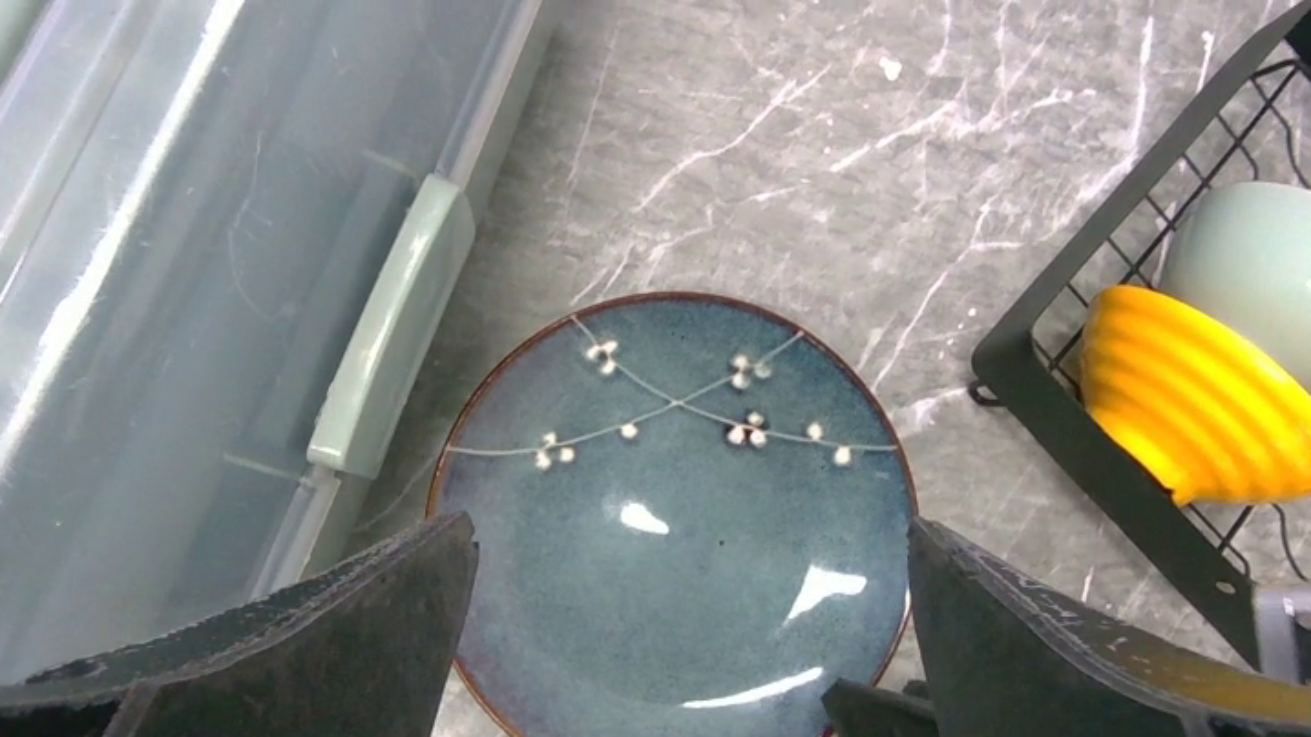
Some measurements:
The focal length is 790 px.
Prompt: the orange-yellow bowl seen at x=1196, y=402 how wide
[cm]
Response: Roughly 6.2 centimeters

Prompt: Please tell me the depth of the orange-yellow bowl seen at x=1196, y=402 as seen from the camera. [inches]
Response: Roughly 12.1 inches

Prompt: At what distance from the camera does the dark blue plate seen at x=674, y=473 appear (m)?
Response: Roughly 0.357 meters

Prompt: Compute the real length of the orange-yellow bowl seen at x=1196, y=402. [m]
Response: Roughly 0.111 meters

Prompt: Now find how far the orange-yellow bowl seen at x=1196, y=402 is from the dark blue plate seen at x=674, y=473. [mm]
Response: Roughly 216 millimeters

